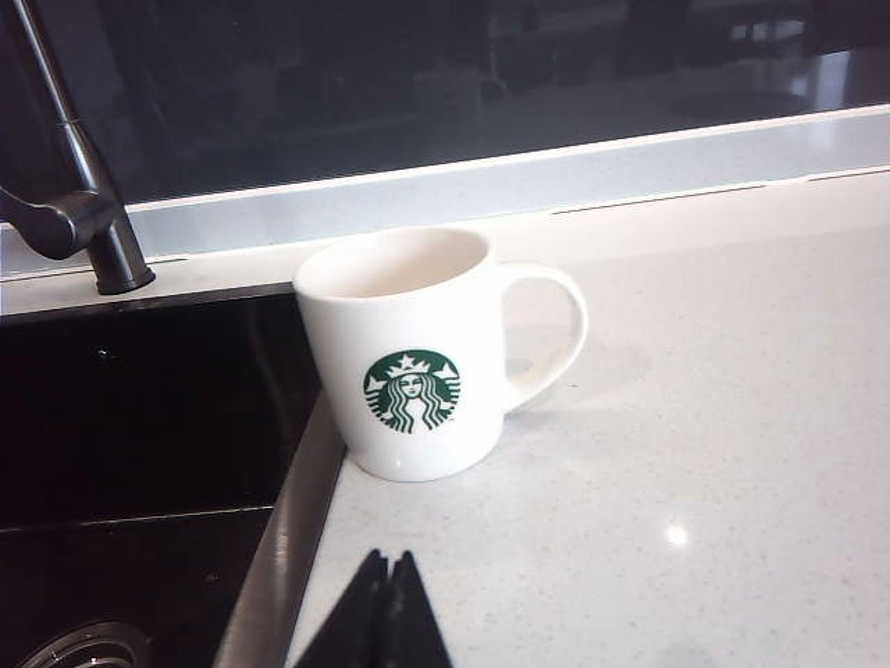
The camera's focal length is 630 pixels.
The physical width of the white mug comes out to 11.9 cm.
Seen from the camera, of the white mug and the faucet the further one is the faucet.
